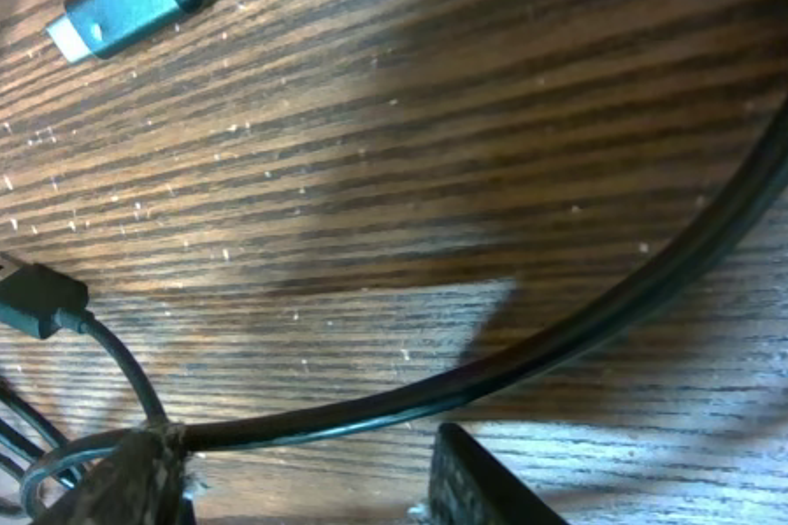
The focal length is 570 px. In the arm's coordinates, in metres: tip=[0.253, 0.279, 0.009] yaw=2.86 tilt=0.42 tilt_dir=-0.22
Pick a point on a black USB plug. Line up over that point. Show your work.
Black USB plug: at (25, 294)
Where the gripper would land: (339, 406)
Gap right in the image ≈ -0.077 m
Gap up in the image ≈ 0.005 m
Image right, in the arm's axes = (cos(yaw), sin(yaw)) = (cos(2.86), sin(2.86)) = (-0.961, 0.278)
Image up, in the arm's axes = (-sin(yaw), cos(yaw)) = (-0.278, -0.961)
Move = gap right * image right + gap up * image up = -0.077 * (-0.961, 0.278) + 0.005 * (-0.278, -0.961) = (0.073, -0.026) m
New position = tip + move = (0.253, 0.279) + (0.073, -0.026) = (0.326, 0.253) m
Length of the move = sqrt(0.073^2 + (-0.026)^2) = 0.077 m
Lined up before the move (within 0.02 m)? 0.077 >= 0.02, so no
